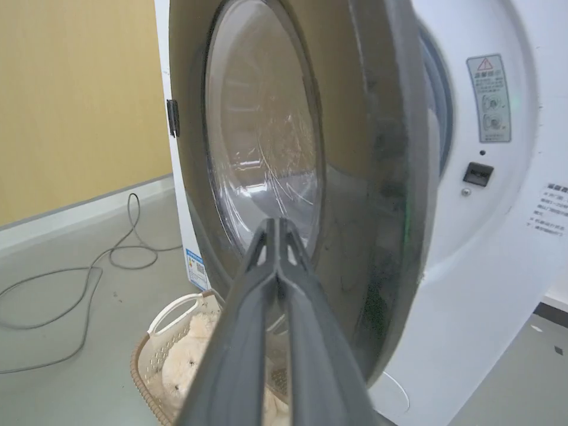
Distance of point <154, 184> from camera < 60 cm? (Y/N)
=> N
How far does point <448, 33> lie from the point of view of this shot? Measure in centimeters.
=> 26.8 cm
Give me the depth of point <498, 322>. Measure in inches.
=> 12.9 in
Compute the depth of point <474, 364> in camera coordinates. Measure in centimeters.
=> 36.6 cm
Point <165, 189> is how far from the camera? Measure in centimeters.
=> 122.8 cm
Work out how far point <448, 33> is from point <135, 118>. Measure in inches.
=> 40.5 in
